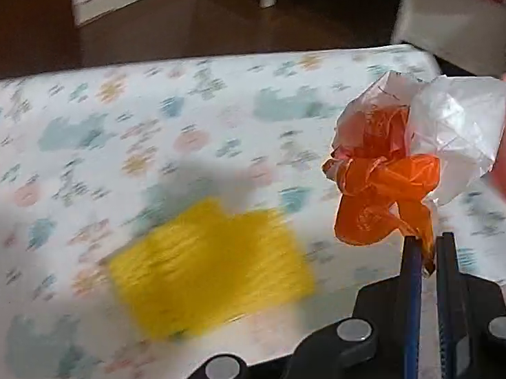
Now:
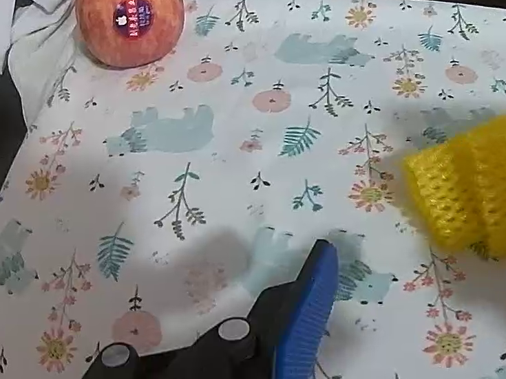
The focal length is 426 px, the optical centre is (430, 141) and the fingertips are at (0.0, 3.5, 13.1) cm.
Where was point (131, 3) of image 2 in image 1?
out of view
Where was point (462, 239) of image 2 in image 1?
[155, 322]
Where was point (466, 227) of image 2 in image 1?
[157, 311]
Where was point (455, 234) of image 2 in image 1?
[148, 319]
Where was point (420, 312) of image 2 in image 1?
out of view
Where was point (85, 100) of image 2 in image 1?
out of view
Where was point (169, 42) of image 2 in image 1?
out of view
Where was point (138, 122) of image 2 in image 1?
out of view
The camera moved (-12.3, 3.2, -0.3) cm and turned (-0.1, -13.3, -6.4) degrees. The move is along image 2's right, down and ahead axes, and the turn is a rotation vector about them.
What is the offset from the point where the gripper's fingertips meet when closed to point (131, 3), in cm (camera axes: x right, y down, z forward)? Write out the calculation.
Same point in image 1: out of view, so can't triangulate
Estimated depth ≈ 19.7 cm
Right of the camera ≈ -17.7 cm
Down from the camera ≈ -8.3 cm
From the fingertips = (right, down, depth) − fingertips = (-17.7, -8.3, 19.7) − (0.0, 3.5, 13.1) = (-17.7, -11.8, 6.6) cm
Would closing now pinch that exact spot? no
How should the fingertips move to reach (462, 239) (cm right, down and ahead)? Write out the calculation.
Same point in image 1: (155, 322)
Lens distortion: too large to triangulate
Estimated depth ≈ 19.3 cm
Right of the camera = (x − centre x) × depth / focal length = (462 − 430) × 19.3 / 426 = 1.4 cm
Down from the camera = (y − centre y) × depth / focal length = (239 − 141) × 19.3 / 426 = 4.4 cm
From the fingertips = (right, down, depth) − fingertips = (1.4, 4.4, 19.3) − (0.0, 3.5, 13.1) = (1.4, 0.9, 6.2) cm
Would closing now pinch that exact spot? no
